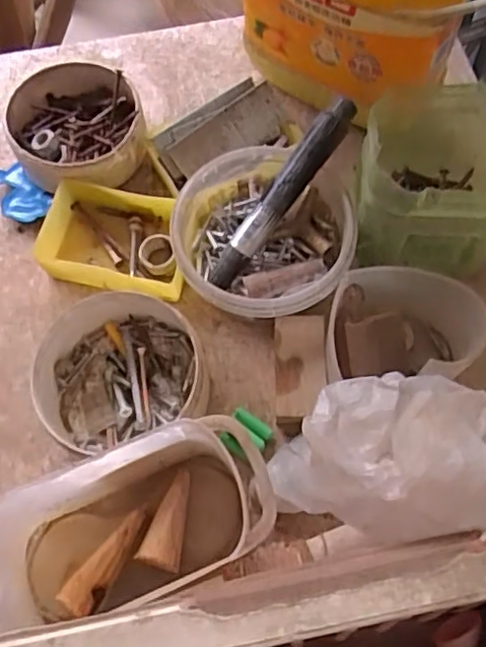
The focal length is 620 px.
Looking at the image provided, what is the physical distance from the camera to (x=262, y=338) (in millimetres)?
397

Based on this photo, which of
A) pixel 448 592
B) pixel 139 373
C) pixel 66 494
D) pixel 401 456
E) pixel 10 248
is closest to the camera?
pixel 448 592

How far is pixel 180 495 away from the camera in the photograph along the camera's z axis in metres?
0.361

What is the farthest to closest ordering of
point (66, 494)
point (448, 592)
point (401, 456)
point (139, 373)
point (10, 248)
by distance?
point (10, 248), point (139, 373), point (66, 494), point (401, 456), point (448, 592)

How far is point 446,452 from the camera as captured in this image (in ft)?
0.741

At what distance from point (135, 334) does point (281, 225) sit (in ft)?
0.381

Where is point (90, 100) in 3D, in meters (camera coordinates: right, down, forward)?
(-0.116, -0.168, 0.455)

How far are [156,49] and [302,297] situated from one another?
0.871ft

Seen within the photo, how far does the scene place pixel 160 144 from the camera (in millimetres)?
426

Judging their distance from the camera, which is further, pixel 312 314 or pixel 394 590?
pixel 312 314

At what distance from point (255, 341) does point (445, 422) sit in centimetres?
18.1

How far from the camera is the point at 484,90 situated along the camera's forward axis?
13.22 inches

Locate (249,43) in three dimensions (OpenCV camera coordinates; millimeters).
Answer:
(5, -202, 430)

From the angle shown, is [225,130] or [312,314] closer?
[312,314]

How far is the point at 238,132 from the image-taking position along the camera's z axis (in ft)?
1.391

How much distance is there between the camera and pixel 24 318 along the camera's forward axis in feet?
1.363

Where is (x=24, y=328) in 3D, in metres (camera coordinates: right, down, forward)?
(-0.144, 0.002, 0.414)

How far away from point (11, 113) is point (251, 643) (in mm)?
375

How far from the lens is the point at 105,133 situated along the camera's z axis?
17.35 inches

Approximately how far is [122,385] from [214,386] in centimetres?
5.6

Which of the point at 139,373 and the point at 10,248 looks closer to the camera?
the point at 139,373

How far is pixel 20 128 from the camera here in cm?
43.8

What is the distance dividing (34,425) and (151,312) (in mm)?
99
